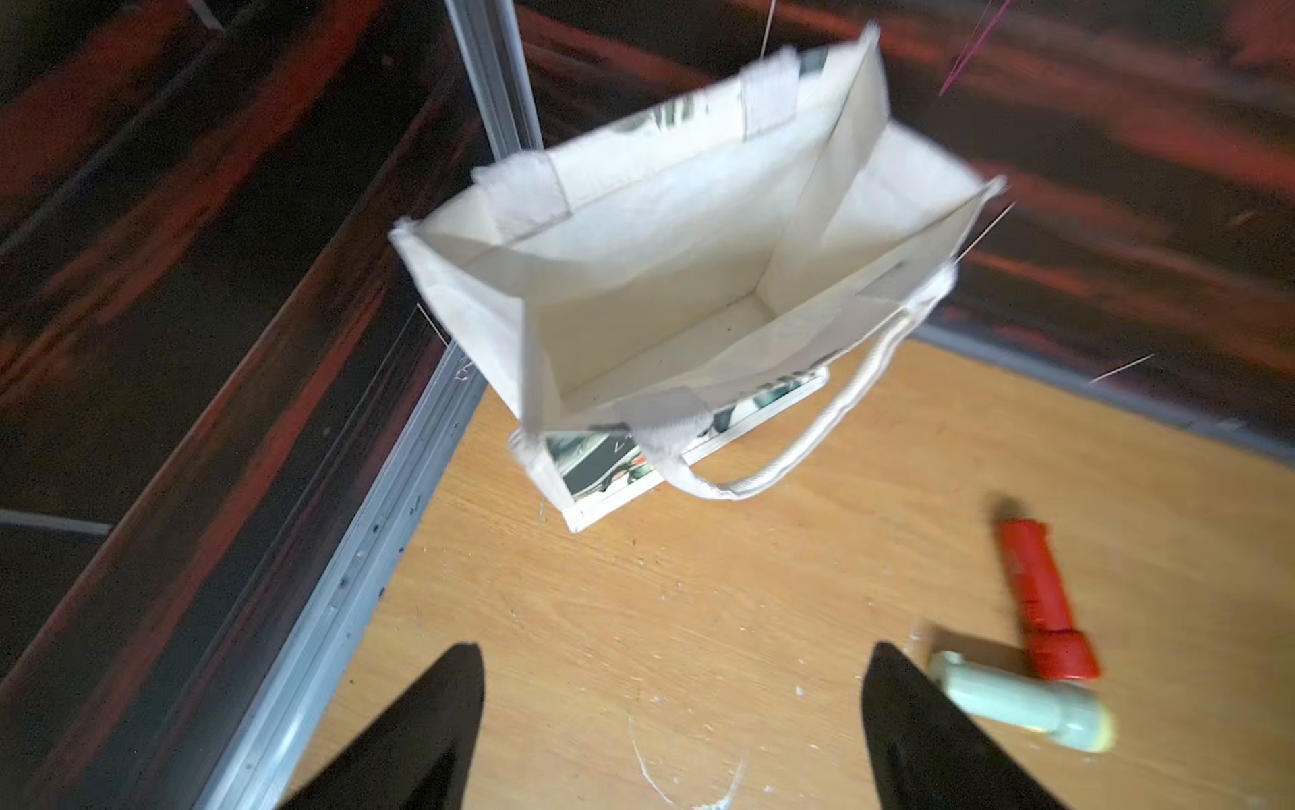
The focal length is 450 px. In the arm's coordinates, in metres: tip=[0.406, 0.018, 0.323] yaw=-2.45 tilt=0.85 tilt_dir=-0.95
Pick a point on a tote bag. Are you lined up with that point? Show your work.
Tote bag: pixel (666, 280)
Where the gripper would land, going straight down: (633, 616)
Error right in the image ≈ 0.021 m
Error up in the image ≈ 0.236 m
Image right, in the arm's axes = (cos(yaw), sin(yaw)) = (cos(-2.45), sin(-2.45)) = (-0.770, -0.638)
Image up, in the arm's axes = (-sin(yaw), cos(yaw)) = (0.638, -0.770)
Move = error right × image right + error up × image up = 0.021 × (-0.770, -0.638) + 0.236 × (0.638, -0.770) = (0.134, -0.195) m
Goal = tip + move = (0.406, 0.018) + (0.134, -0.195) = (0.540, -0.177) m
Length of the move = √(0.134² + (-0.195)²) = 0.237 m
Lined up (within 0.02 m)? 0.237 ≥ 0.02, so no
